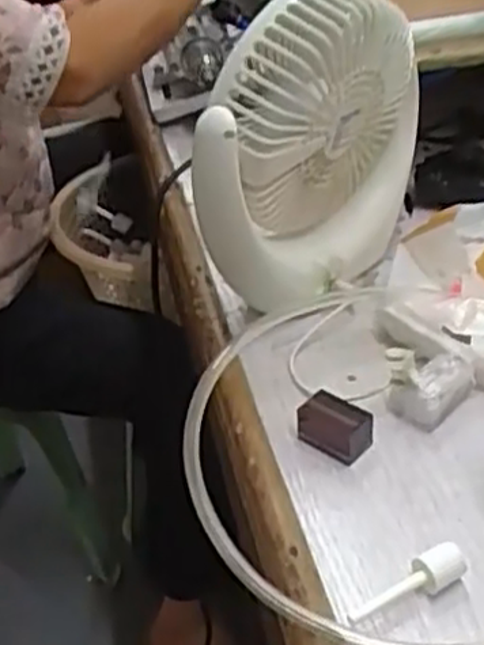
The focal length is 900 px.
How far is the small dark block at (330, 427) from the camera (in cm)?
51.6
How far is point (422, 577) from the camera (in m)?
0.42
